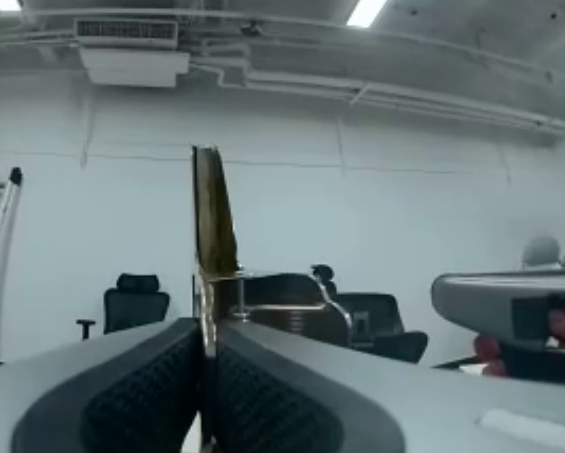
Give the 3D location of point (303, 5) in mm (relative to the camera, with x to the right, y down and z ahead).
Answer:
(855, -6166, 7893)

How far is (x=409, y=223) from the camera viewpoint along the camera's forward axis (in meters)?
9.92

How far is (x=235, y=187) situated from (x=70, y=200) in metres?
4.62

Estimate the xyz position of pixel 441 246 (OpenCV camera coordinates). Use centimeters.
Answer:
(499.8, 69.6, 1009.9)

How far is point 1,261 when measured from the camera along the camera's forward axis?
6.62 meters

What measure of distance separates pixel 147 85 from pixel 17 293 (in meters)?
6.87

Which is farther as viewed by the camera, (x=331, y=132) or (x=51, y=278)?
(x=331, y=132)

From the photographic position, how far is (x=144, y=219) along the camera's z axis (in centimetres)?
788.8

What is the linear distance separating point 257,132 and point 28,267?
7.55 metres

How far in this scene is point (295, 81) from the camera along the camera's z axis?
7951mm

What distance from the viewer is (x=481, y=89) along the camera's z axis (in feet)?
35.65

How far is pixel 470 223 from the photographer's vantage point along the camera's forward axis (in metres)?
10.59

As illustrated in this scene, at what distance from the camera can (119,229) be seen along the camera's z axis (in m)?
7.67

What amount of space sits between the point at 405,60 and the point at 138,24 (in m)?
8.44

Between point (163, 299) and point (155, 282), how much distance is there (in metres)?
0.44

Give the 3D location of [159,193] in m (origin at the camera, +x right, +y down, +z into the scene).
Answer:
(-3.258, -0.844, 8.093)

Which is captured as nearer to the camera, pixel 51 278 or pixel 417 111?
pixel 51 278

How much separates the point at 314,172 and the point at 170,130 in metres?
4.37

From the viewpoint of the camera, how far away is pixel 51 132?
292.88 inches

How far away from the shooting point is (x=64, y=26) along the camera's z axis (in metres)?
6.31
